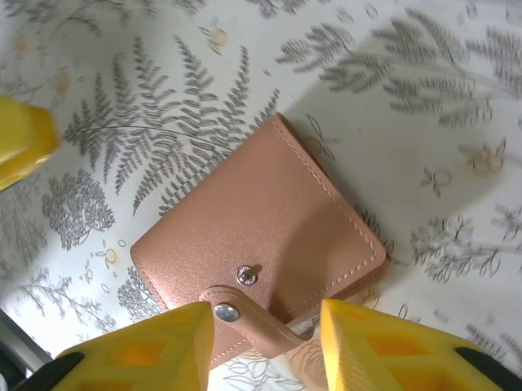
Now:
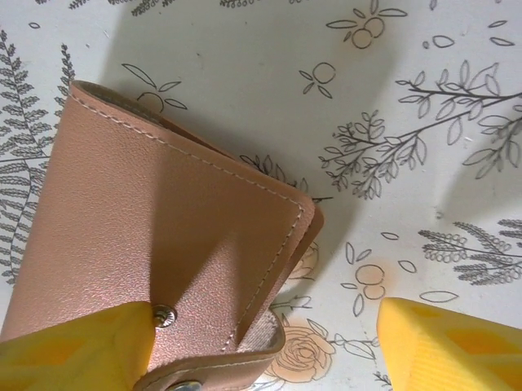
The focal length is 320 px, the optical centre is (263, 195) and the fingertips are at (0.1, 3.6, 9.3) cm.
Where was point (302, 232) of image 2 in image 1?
[367, 270]
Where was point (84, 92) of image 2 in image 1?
[280, 121]
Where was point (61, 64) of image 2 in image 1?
[269, 99]
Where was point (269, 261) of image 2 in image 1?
[336, 278]
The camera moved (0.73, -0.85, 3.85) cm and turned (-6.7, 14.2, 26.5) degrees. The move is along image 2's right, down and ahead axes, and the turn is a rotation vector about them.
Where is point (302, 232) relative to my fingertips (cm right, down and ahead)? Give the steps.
Same point in image 1: (367, 270)
Lens distortion: small
With the camera's turn undone = (367, 270) rotated by (6.7, -14.2, -26.5) degrees = (299, 197)
Disparity in y = 197 - 232 = -35 px
Pixels from centre = 197 - 195 = 2 px
Depth = (focal length * move down - pixels from centre * move ahead) / disparity = (320 * (-0.85) - 2 * 3.85) / (-35) = (-272 - 7.7) / (-35) = -279.7 / (-35) = 8.0 cm
Right of the camera = (x - centre x) * depth / focal length = (302 - 263) * 8.0 / 320 = 1.0 cm
Down from the camera = (y - centre y) * depth / focal length = (232 - 195) * 8.0 / 320 = 0.9 cm
From the fingertips = (right, down, depth) - fingertips = (1.0, 0.9, 8.0) - (0.1, 3.6, 9.3) = (0.9, -2.7, -1.3) cm
Between the fingers? no
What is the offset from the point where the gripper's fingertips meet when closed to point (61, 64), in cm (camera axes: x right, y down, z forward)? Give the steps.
Same point in image 1: (269, 99)
Lens distortion: small
With the camera's turn undone = (269, 99) rotated by (6.7, -14.2, -26.5) degrees = (132, 80)
Disparity in x = 132 - 61 = 71 px
Pixels from centre = 132 - 263 = -131 px
Depth = (focal length * move right - pixels from centre * move ahead) / disparity = (320 * 0.73 - (-131) * 3.85) / 71 = (233.6 - (-504.35)) / 71 = 737.95 / 71 = 10.4 cm
Right of the camera = (x - centre x) * depth / focal length = (61 - 263) * 10.4 / 320 = -6.6 cm
Down from the camera = (y - centre y) * depth / focal length = (64 - 195) * 10.4 / 320 = -4.3 cm
From the fingertips = (right, down, depth) - fingertips = (-6.6, -4.3, 10.4) - (0.1, 3.6, 9.3) = (-6.7, -7.9, 1.1) cm
Between the fingers? no
